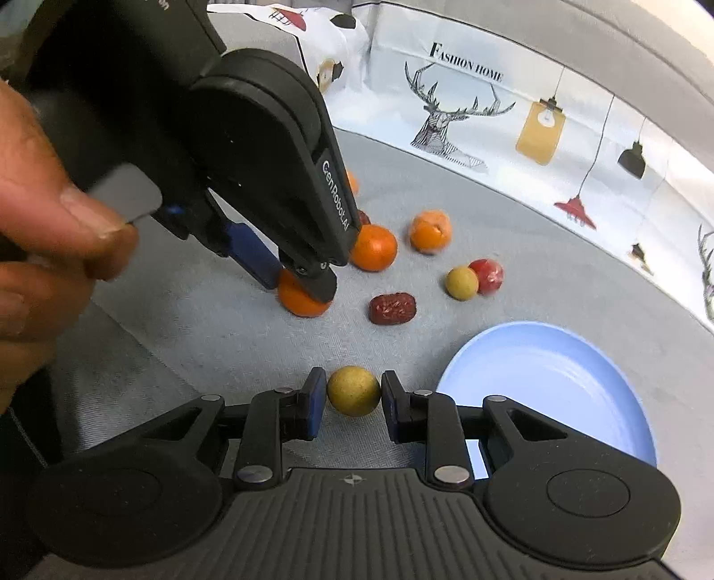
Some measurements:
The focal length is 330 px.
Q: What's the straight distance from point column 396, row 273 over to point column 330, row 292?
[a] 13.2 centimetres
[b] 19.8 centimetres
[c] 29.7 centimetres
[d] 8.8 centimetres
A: d
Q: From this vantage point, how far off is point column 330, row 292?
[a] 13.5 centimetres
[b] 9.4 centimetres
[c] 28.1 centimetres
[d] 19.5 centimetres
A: d
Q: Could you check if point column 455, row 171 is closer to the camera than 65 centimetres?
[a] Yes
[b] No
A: a
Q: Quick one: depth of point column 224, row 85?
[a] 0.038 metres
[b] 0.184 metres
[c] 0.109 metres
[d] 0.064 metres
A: d
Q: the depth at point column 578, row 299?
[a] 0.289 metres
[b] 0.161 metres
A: a
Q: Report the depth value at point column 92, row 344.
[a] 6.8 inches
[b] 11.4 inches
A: a
